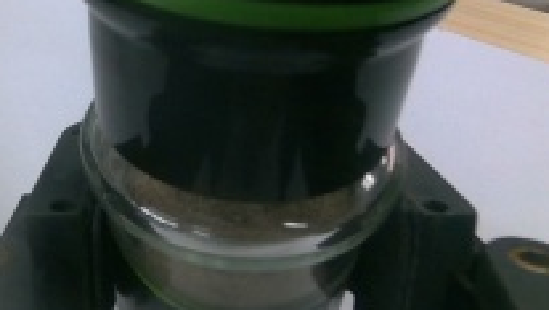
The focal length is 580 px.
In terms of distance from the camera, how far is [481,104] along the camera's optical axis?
26.4 centimetres

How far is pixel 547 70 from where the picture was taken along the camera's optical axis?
0.955ft

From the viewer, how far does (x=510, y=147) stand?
0.801 ft

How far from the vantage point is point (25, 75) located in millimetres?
247

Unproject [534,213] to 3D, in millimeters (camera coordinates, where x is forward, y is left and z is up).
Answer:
(218, -87, -20)

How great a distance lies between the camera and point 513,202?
0.723 feet

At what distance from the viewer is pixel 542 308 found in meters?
0.065

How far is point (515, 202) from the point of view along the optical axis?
8.68 inches

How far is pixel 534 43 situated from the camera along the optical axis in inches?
14.07

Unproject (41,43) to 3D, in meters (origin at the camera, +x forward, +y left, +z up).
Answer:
(0.268, 0.115, 0.055)

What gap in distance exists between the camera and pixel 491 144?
0.245 metres
